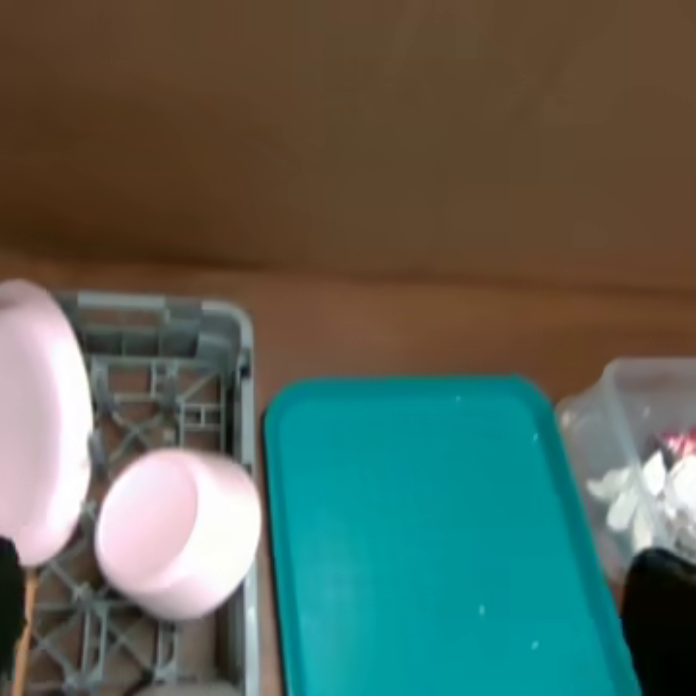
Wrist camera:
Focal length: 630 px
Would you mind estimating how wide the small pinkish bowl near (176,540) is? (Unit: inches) 4.3 in.
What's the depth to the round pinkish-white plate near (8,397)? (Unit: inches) 16.7 in.
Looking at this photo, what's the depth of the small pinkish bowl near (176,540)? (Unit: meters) 0.401 m.
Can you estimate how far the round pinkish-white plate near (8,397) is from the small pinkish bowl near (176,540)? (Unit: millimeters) 152 mm.
